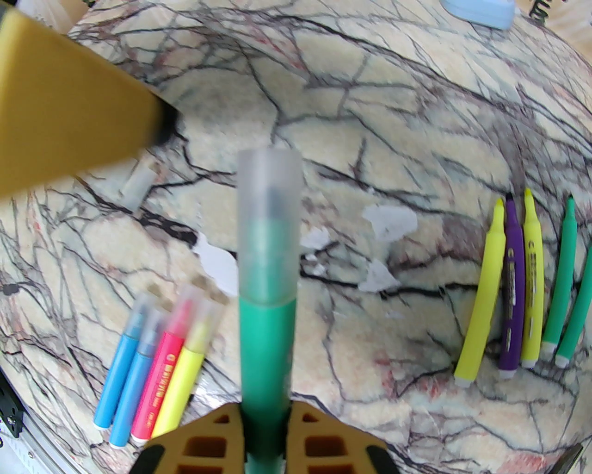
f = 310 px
**Need depth of the spot at column 170, row 286 from the camera. (in cm) Round it.**
approx. 21 cm

**Which sits in front relative to the camera, the spot at column 116, row 45 or the spot at column 402, row 79?**
the spot at column 402, row 79

**Distance of the spot at column 107, row 321 from the lens? (in cm) Round it.**
approx. 22 cm

**Report the depth value at the spot at column 469, row 453. (in cm) Round it.**
approx. 13 cm

